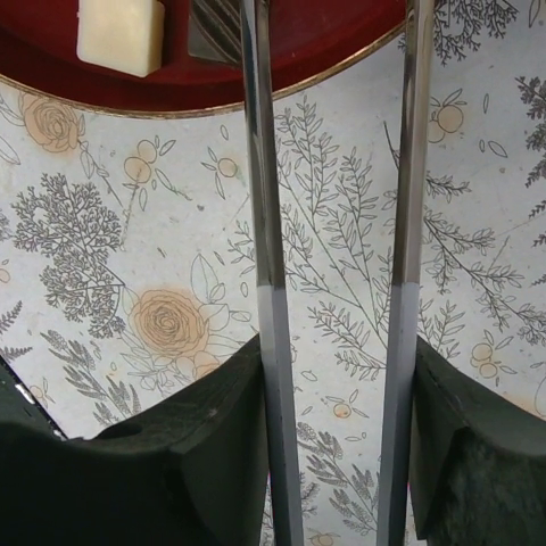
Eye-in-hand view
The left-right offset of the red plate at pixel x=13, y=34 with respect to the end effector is 128 mm left.
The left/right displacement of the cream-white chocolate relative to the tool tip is 77 mm left.
